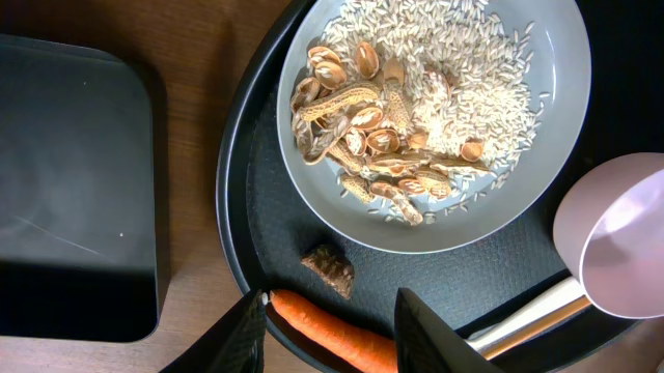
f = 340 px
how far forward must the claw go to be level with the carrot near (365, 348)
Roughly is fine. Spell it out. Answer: Eleven centimetres.
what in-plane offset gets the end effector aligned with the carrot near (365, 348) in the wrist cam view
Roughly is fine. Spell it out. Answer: Three centimetres to the right, sixteen centimetres down.
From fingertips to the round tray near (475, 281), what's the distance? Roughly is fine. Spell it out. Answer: Twenty-two centimetres.
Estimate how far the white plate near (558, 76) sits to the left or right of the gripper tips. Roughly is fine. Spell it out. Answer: Fourteen centimetres to the right.
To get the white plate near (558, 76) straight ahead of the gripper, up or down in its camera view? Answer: Up.
